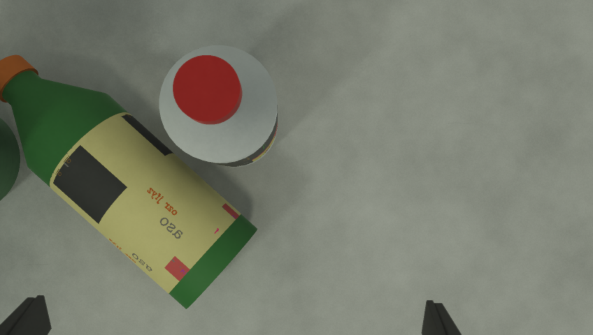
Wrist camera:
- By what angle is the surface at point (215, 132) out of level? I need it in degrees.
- 58°
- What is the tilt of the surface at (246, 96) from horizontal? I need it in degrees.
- 58°
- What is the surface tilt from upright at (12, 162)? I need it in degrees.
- 7°
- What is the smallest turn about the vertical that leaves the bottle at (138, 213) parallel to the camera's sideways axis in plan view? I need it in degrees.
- 42°
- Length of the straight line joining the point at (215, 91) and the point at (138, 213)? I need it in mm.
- 112 mm
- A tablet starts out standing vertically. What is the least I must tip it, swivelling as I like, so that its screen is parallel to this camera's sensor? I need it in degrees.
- 87°
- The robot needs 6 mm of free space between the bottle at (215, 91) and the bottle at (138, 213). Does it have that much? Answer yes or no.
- Yes
